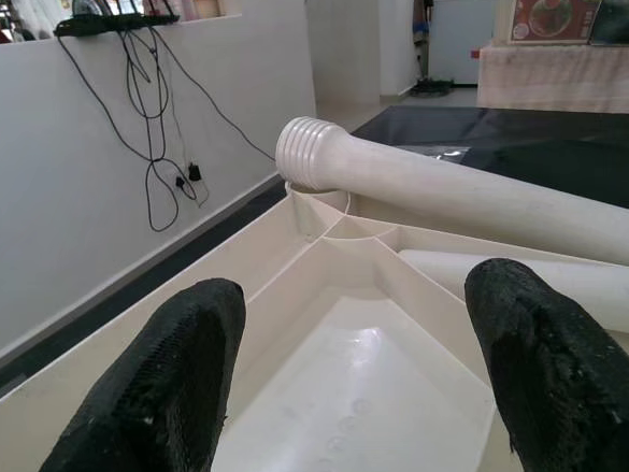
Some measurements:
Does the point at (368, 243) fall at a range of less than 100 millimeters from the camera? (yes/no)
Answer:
no
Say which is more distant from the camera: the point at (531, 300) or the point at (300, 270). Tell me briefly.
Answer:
I'd go with the point at (300, 270).
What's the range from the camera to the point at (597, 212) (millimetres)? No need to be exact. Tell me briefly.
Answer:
It's about 198 millimeters away.
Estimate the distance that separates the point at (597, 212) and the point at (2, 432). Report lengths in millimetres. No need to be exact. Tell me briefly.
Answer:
It comes to 256 millimeters.
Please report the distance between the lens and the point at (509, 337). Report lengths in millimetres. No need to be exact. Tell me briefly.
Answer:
Around 78 millimeters.
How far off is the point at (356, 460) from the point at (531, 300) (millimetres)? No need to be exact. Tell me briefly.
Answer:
Roughly 105 millimeters.
